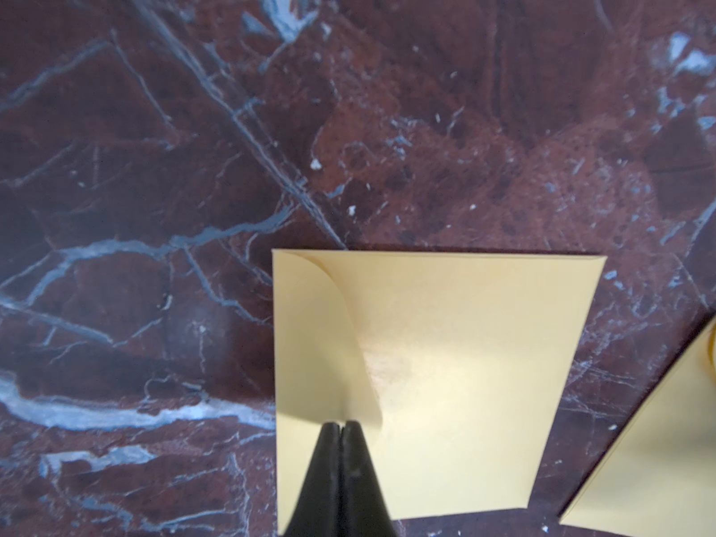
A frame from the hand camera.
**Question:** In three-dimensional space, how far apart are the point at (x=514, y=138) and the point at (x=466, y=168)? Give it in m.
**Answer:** ~0.016 meters

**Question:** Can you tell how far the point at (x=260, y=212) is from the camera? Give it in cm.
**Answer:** ~8.4 centimeters

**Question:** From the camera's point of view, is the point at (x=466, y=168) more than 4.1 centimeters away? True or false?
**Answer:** True

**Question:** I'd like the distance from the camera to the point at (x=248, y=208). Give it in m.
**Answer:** ~0.083 meters

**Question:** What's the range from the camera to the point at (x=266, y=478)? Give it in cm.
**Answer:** ~11.3 centimeters

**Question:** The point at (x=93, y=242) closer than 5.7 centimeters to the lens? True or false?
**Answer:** False

